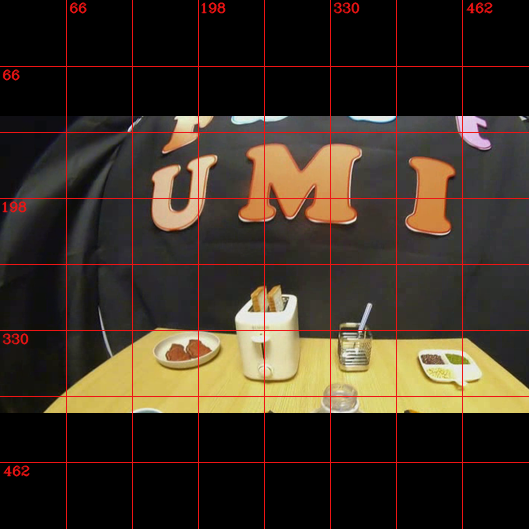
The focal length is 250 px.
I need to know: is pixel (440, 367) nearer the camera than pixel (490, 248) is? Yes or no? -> yes
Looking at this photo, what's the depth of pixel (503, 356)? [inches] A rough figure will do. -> 20 inches
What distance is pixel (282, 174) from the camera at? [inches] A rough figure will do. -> 29 inches
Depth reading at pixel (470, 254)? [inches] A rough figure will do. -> 23 inches
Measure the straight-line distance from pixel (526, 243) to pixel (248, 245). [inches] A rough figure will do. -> 38 inches
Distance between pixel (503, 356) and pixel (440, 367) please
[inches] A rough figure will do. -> 19 inches
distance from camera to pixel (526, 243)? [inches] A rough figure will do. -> 19 inches
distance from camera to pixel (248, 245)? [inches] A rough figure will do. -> 31 inches
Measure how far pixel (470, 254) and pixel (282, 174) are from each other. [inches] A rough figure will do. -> 26 inches
